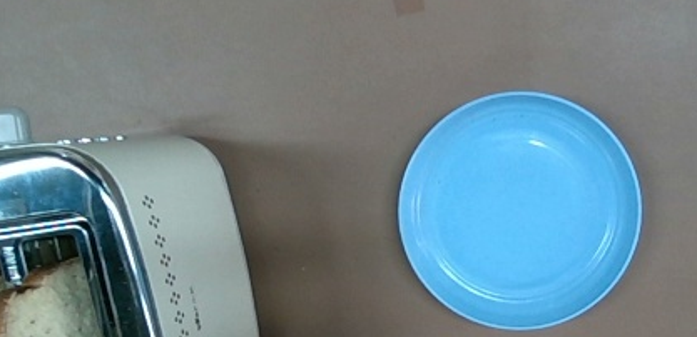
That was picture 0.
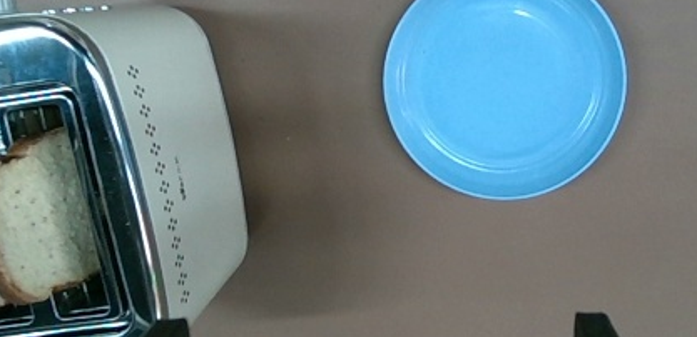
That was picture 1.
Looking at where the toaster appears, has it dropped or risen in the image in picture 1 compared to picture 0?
risen
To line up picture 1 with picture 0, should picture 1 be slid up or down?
down
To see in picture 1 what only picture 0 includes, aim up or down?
up
